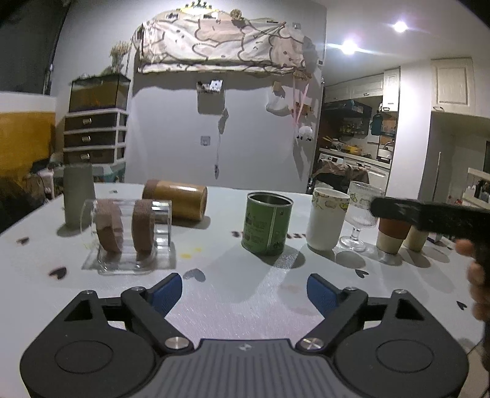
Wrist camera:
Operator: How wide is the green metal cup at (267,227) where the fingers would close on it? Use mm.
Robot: Approximately 69 mm
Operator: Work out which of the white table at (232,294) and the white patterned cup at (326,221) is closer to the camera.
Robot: The white table
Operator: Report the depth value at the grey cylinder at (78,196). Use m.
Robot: Approximately 0.337 m
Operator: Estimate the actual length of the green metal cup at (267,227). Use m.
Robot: Approximately 0.106 m
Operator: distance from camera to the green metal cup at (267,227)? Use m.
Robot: Approximately 0.338 m
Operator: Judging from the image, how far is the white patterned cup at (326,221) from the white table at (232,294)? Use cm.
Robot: Approximately 19.8 cm
